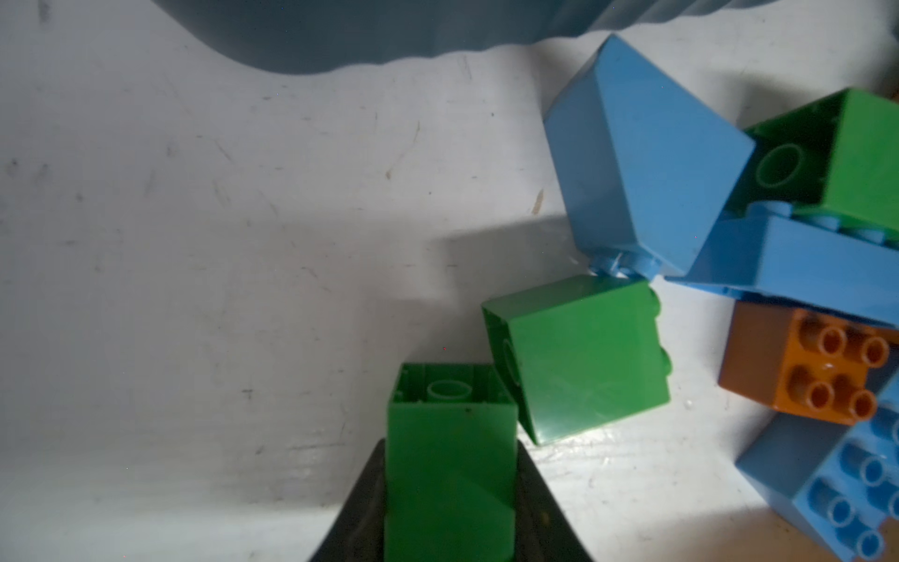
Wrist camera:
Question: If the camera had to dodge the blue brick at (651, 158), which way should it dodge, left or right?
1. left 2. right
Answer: 1

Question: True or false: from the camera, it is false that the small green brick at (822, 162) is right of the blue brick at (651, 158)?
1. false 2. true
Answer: 1

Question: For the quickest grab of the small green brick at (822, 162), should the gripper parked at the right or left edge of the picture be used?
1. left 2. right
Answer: 2

